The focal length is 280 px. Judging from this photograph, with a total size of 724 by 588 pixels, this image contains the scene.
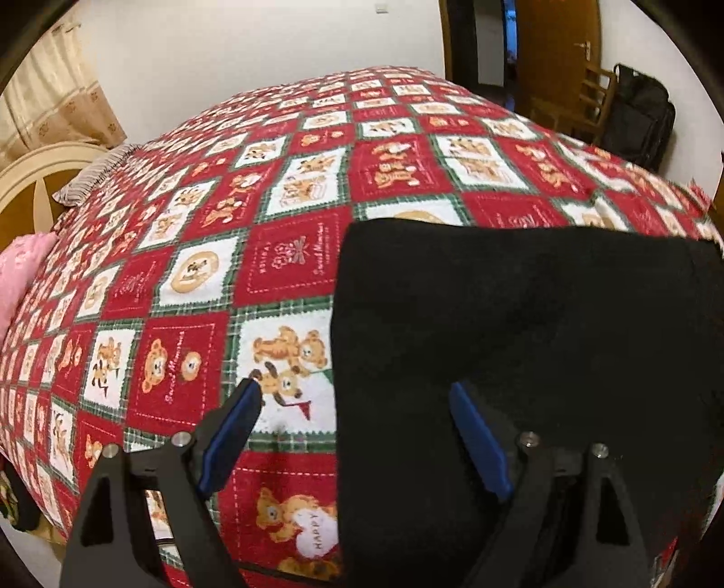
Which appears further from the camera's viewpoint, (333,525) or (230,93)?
(230,93)

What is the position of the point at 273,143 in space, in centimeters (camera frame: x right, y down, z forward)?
(-12.7, -26.3, 36.9)

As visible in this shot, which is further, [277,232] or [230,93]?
[230,93]

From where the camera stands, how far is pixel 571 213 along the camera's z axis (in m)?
0.19

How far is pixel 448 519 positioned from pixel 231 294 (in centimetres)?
19.6

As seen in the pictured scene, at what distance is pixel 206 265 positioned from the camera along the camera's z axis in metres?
0.22

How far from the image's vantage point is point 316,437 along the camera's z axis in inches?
5.05

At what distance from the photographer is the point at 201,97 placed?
1.36 m

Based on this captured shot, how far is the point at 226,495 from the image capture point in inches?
4.51

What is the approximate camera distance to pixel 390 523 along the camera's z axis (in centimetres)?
8.4

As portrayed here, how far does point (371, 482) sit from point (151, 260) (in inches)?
11.99

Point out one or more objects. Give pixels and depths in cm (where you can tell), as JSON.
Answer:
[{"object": "wooden door", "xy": [557, 45]}, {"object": "red patchwork bedspread", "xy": [190, 281], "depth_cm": 21.3}, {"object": "pink pillow", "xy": [18, 281]}, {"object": "black bag", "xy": [643, 118]}, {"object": "chair", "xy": [588, 102]}]

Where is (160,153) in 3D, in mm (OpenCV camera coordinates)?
(-628, -505, 630)

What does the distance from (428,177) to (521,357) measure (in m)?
0.20

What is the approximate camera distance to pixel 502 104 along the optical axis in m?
2.55

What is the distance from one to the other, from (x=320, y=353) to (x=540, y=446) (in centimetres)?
12.1

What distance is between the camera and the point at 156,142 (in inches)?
34.01

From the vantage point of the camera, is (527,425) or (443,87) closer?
(527,425)
